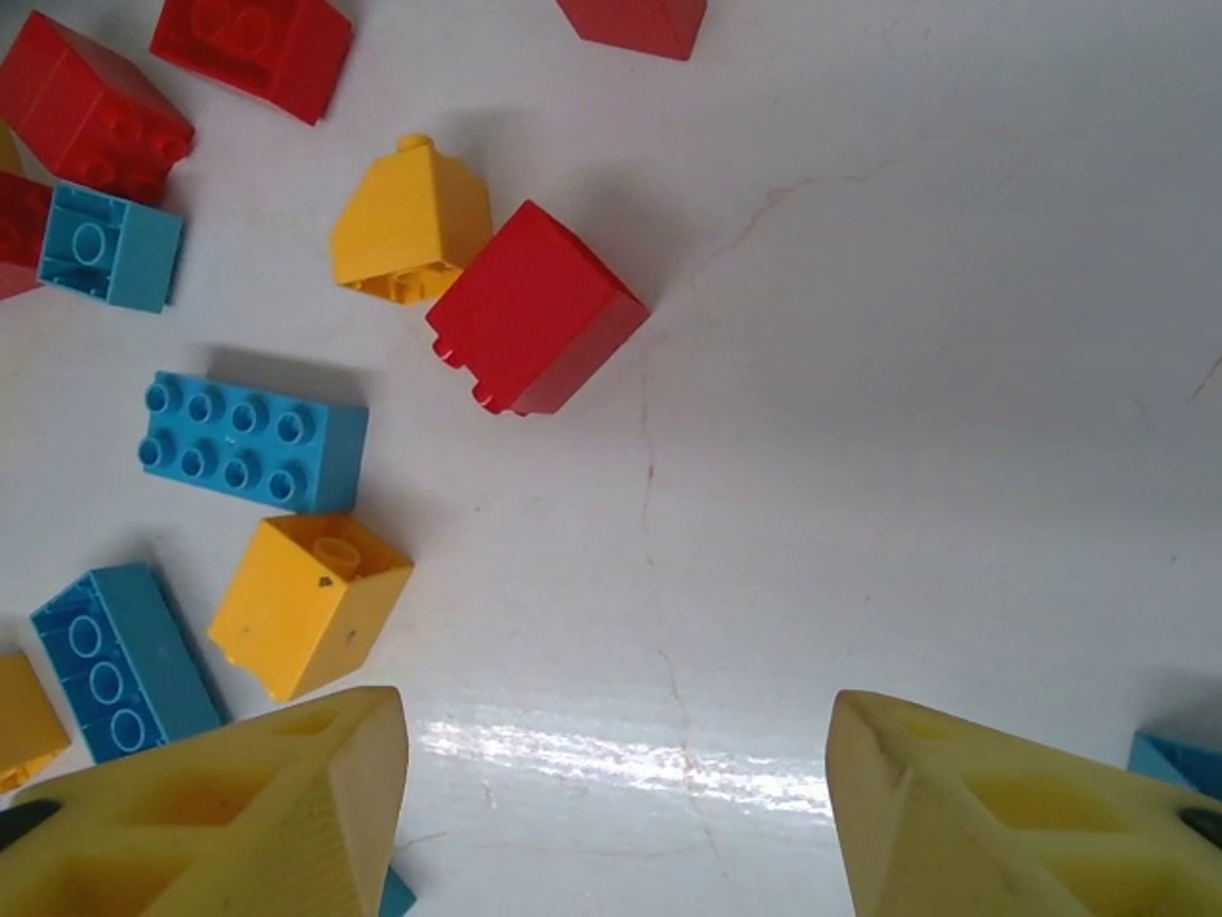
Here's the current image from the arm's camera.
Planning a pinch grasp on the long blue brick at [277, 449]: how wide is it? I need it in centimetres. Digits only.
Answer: 3.0
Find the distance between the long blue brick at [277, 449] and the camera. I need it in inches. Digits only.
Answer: 8.3
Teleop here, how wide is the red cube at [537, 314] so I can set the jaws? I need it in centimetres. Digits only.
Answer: 3.9
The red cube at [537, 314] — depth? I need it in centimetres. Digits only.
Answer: 17.2
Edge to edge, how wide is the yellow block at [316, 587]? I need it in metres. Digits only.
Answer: 0.041
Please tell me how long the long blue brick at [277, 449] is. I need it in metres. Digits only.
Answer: 0.066
